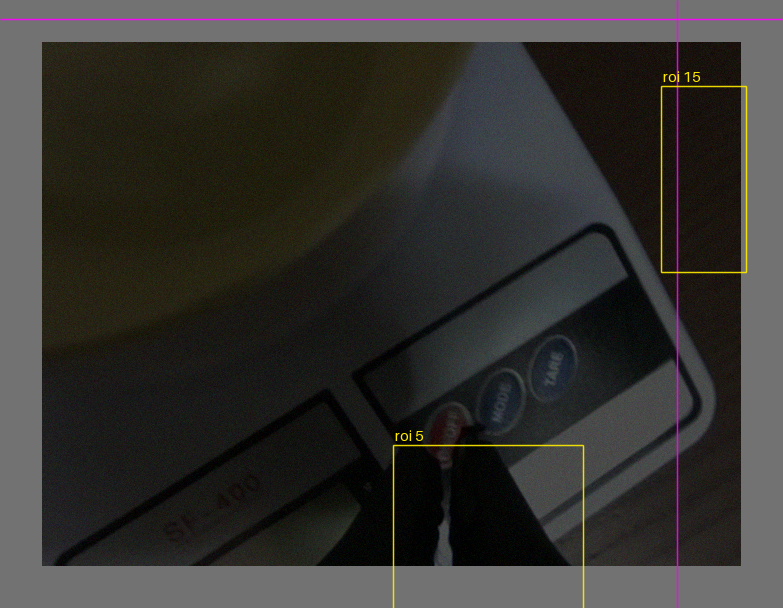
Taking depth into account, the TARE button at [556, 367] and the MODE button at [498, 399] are 0.015 meters apart.
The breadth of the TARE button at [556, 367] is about 0.011 meters.
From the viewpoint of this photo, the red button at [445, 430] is 0.121 meters away.
